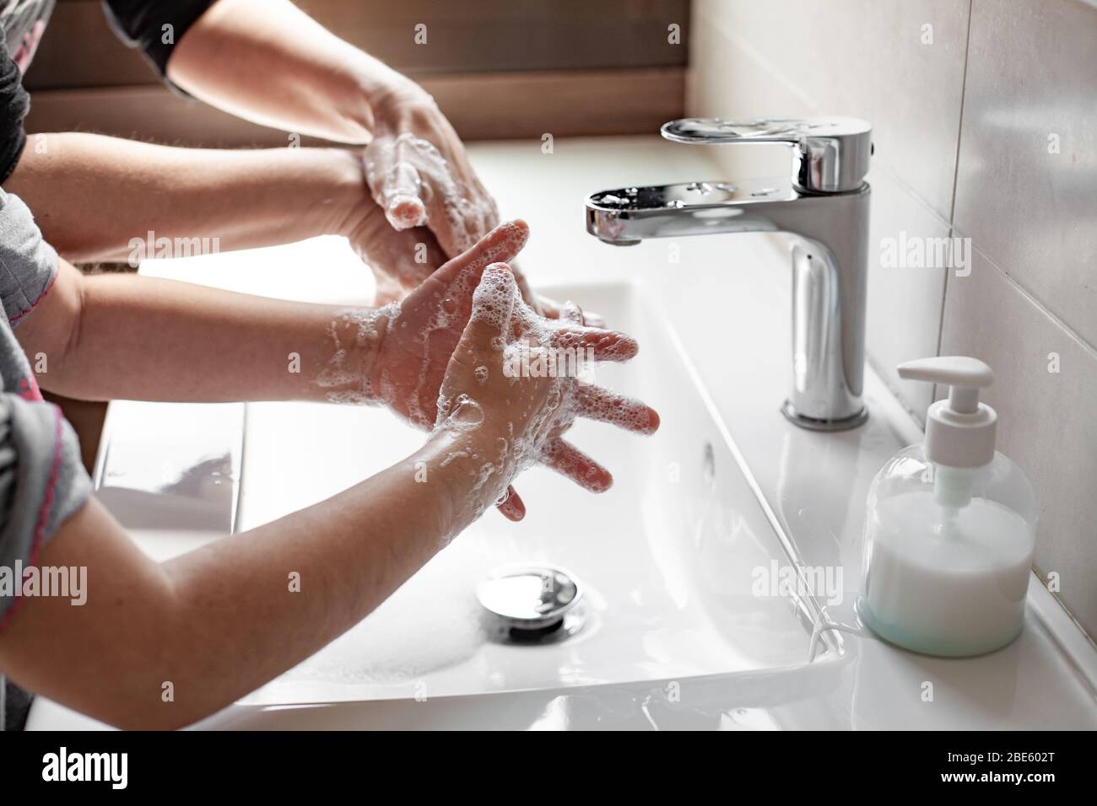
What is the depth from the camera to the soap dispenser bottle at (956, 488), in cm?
60.0
